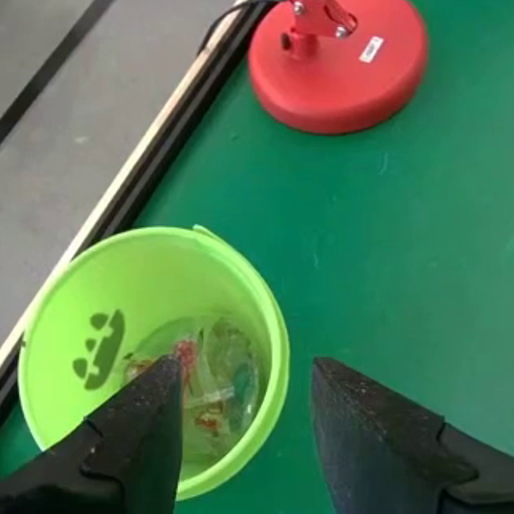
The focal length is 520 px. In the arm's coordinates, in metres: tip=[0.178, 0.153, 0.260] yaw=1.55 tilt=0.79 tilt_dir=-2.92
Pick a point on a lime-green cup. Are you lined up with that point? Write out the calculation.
Lime-green cup: at (159, 276)
Going straight down, the gripper lands at: (312, 471)
Offset right in the picture ~ -0.088 m
Offset up in the picture ~ 0.120 m
Picture right, in the arm's axes = (cos(yaw), sin(yaw)) = (cos(1.55), sin(1.55)) = (0.021, 1.000)
Picture up, in the arm's axes = (-sin(yaw), cos(yaw)) = (-1.000, 0.021)
Move = offset right * picture right + offset up * picture up = -0.088 * (0.021, 1.000) + 0.120 * (-1.000, 0.021) = (-0.122, -0.085) m
Goal = tip + move = (0.178, 0.153) + (-0.122, -0.085) = (0.056, 0.068) m
Length of the move = sqrt((-0.122)**2 + (-0.085)**2) = 0.149 m
Lined up (within 0.02 m)? 0.149 >= 0.02, so no
